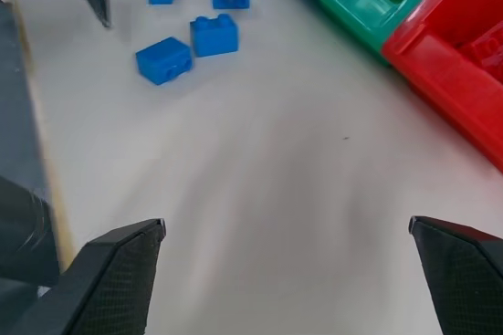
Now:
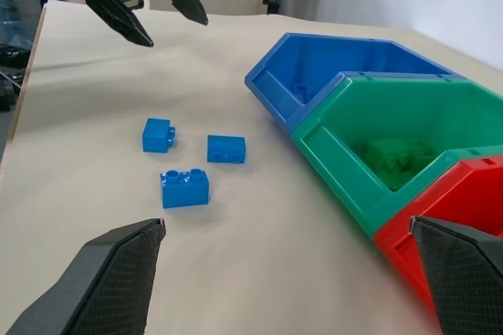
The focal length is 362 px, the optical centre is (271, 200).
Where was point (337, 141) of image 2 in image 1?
out of view
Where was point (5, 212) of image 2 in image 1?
[43, 65]
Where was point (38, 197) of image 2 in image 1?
[67, 51]
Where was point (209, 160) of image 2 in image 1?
[215, 7]
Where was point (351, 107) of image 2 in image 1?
out of view
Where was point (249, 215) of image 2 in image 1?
[264, 51]
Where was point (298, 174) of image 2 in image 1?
[302, 14]
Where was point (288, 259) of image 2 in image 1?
[305, 82]
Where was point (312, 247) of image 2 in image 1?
[325, 71]
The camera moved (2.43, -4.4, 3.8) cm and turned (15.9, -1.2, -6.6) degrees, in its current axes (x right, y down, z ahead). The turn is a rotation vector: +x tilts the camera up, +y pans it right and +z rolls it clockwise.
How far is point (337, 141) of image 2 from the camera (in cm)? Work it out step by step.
Match in image 1: out of view, so can't triangulate
Depth by eye ≈ 26.4 cm
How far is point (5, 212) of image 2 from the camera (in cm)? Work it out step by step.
Match in image 1: (43, 65)
Lens distortion: small
Without the rotation = (43, 65) rotated by (-15.9, 1.2, 6.6) degrees = (79, 150)
Disparity in x = 79 − 5 = 74 px
Pixels from centre = 79 − 271 = -192 px
Depth = (focal length × move right − pixels from centre × move ahead) / disparity = (362 × 2.43 − (-192) × 3.8) / 74 = (879.66 − (-729.6)) / 74 = 1609.26 / 74 = 21.7 cm
